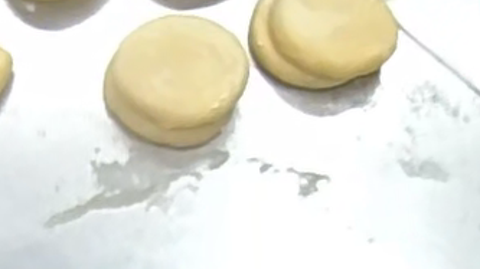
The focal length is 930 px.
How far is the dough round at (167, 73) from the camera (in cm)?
45.6
